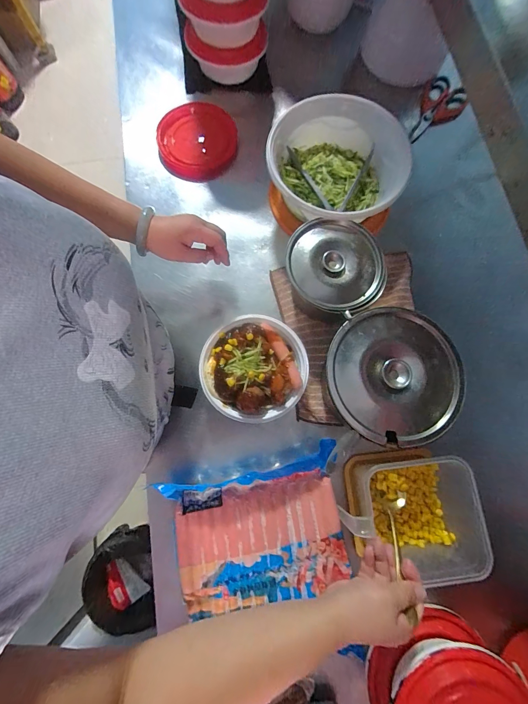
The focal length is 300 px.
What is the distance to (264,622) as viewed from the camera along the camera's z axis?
29.7 centimetres

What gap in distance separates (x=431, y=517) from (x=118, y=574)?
3.570 ft

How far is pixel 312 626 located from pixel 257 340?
1.122 feet

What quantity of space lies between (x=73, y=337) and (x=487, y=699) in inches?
21.36

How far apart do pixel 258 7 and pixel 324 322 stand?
1.841ft

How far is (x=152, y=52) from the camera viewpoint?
0.672m

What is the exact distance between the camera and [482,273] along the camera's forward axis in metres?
0.644

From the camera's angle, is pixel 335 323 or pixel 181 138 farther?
pixel 181 138

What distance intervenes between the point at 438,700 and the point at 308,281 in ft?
1.717

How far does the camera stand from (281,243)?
23.31 inches

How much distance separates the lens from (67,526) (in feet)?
0.656

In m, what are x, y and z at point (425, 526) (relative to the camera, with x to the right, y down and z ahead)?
(0.246, 0.266, 0.463)

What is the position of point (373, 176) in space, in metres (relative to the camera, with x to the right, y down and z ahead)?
(0.210, -0.338, 0.582)

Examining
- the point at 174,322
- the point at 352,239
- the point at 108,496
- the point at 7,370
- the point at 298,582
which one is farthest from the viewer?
the point at 174,322

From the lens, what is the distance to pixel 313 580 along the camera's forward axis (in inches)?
17.04

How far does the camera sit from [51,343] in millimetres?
210

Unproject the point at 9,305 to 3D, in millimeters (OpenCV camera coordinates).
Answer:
(-163, -30, 195)

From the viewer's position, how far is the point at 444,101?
0.655 metres

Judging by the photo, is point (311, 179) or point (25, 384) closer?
point (25, 384)

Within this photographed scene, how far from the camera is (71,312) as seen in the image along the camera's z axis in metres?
0.225

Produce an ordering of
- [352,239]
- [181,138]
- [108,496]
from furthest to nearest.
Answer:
1. [181,138]
2. [352,239]
3. [108,496]

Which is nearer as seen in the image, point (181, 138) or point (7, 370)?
point (7, 370)

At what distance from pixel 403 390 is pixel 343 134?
49.9 cm
